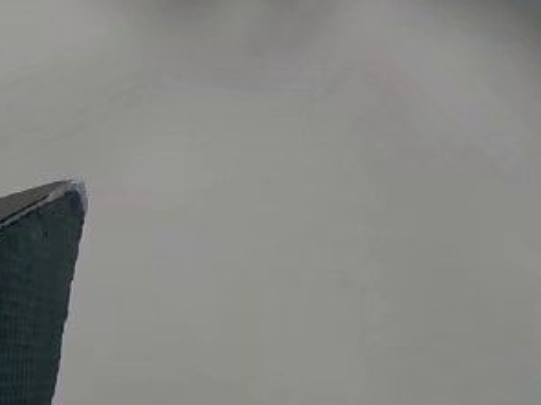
1. What is the distance between the camera and pixel [424, 118]?
28.7 centimetres
2. which of pixel [485, 180] and pixel [248, 33] does the camera see from farther away
Pixel [248, 33]
3. How far is pixel [37, 211] from where the picture was taken?
8.5 centimetres
4. does pixel [76, 229] exceed 20 centimetres in distance from the camera
Answer yes or no.
No
5. At what distance from the camera does pixel [211, 87] appear?
29.5 centimetres
6. depth of pixel [376, 61]
31.0 centimetres
